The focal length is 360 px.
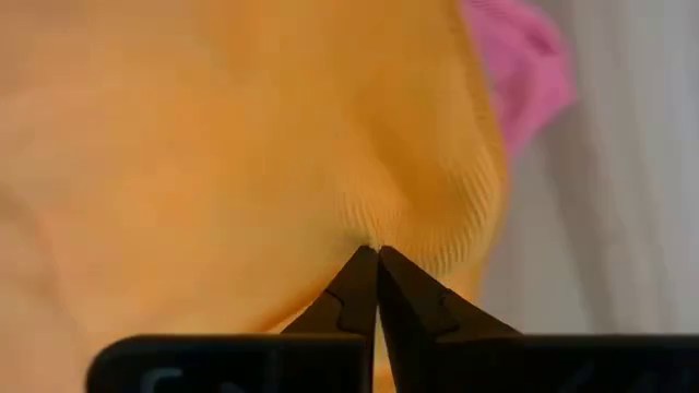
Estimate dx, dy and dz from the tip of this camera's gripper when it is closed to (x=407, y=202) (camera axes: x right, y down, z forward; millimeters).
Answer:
(20, -17, 62)

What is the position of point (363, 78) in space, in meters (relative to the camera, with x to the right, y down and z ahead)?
(0.009, -0.062, 0.182)

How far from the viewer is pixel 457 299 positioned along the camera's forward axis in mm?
70

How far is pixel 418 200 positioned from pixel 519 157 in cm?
8.6

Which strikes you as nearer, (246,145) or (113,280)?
(246,145)

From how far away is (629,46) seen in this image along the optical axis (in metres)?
0.200

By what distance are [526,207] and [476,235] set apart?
0.265ft

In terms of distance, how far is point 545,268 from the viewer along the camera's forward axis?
21.2cm

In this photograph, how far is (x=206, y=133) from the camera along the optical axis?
0.215 meters

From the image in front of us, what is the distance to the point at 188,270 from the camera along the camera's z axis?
0.227 m

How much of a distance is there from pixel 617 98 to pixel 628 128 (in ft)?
0.060

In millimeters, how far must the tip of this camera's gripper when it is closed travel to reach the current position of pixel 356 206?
74

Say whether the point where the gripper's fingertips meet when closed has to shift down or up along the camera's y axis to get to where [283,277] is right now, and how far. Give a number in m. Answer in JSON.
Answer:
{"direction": "down", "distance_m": 0.029}

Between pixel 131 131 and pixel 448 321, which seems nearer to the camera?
pixel 448 321

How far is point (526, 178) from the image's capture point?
0.692ft

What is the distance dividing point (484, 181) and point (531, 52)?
0.082 meters

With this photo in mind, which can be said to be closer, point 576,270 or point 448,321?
point 448,321

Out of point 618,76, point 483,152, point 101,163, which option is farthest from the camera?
point 101,163

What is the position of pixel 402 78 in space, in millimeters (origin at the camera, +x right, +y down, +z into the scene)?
(28, -59, 173)

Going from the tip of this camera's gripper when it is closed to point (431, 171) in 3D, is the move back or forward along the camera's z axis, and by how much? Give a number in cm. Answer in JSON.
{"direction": "forward", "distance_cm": 5.3}

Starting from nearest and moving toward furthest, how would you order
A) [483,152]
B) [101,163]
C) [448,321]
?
[448,321]
[483,152]
[101,163]

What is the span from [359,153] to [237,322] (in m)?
0.133

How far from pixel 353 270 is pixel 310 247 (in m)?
0.119

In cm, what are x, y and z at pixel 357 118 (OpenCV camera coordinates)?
(0.6, -4.2, 18.5)

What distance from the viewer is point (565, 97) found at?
18.6cm

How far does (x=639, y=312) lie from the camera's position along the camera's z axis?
0.206 m

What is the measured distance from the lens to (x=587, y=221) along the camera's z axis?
207mm
